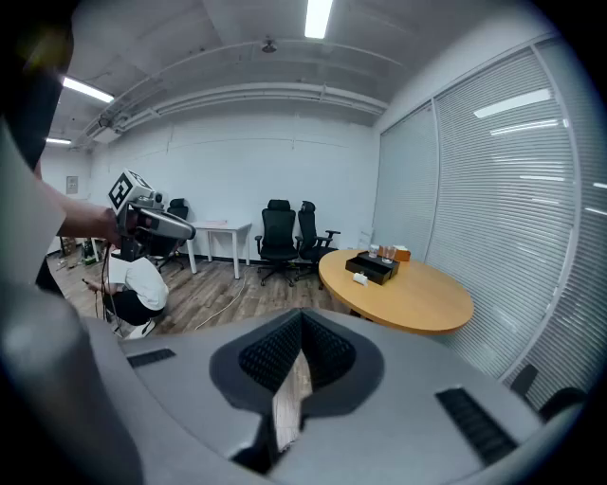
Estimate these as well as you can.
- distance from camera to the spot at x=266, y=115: 189 cm
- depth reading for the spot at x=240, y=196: 215 cm
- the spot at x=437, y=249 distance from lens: 96 cm
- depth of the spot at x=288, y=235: 218 cm
